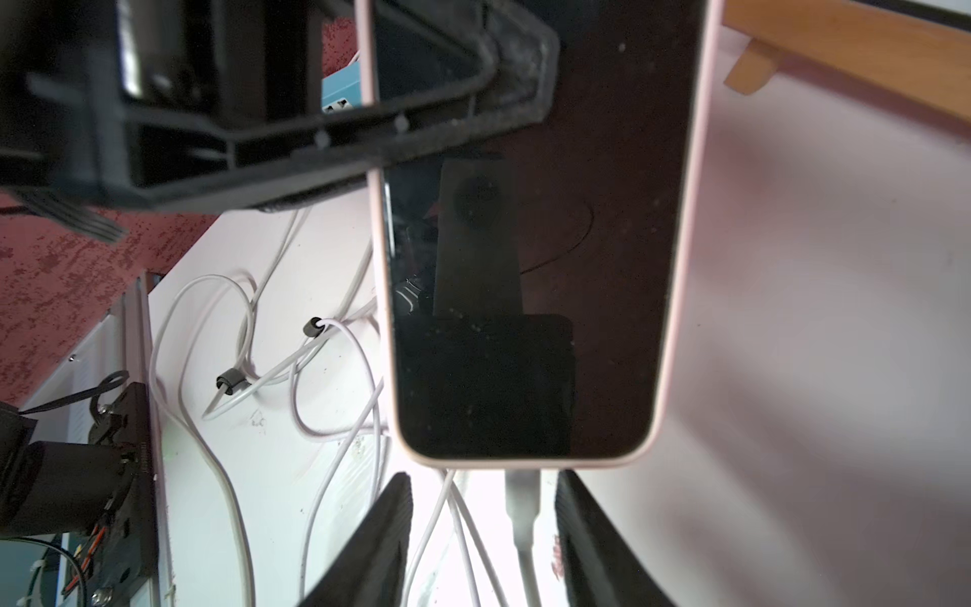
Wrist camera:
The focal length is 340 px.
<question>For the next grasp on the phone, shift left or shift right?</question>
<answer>Right.</answer>
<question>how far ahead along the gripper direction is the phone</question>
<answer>0.017 meters.</answer>
